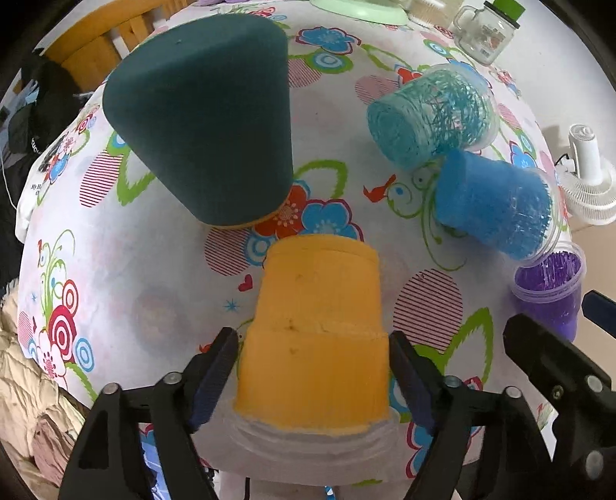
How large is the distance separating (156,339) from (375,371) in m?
0.132

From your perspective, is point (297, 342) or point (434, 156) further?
point (434, 156)

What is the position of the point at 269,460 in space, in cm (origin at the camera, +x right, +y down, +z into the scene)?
(-2.8, 13.0, 11.8)

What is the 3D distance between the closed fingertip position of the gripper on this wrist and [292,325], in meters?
0.056

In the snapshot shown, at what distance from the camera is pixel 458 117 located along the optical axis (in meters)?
0.103

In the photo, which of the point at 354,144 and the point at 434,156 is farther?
the point at 354,144

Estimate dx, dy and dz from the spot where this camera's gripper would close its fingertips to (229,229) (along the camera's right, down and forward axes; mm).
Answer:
(-48, -58, 5)

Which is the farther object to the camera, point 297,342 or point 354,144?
point 354,144

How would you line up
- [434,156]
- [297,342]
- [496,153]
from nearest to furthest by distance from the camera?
[297,342]
[434,156]
[496,153]

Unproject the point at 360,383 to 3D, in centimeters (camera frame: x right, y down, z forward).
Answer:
(1.7, 3.9, 7.3)

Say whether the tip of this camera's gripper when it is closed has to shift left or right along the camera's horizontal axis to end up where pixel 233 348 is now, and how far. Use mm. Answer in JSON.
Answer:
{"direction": "left", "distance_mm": 35}

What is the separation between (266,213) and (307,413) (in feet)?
0.329

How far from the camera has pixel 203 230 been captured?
0.449 ft

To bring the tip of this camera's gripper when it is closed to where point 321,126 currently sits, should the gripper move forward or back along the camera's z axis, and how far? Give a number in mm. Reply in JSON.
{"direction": "forward", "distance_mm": 23}

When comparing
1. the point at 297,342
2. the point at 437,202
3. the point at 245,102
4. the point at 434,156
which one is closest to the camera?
the point at 245,102

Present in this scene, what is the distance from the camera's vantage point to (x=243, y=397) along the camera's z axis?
2.91 inches

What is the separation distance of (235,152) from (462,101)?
141 millimetres

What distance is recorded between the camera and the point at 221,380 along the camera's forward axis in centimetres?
8.5

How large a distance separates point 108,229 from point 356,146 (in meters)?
0.199

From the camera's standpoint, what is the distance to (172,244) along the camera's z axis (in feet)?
0.439

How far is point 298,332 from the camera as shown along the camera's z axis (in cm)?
7.5

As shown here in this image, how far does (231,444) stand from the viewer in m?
0.118

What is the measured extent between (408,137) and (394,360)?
0.405 ft

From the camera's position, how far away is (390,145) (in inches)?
5.47

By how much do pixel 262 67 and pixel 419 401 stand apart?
11.7 cm

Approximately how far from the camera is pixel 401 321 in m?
0.139

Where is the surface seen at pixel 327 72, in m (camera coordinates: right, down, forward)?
(0.016, -0.183, 0.165)
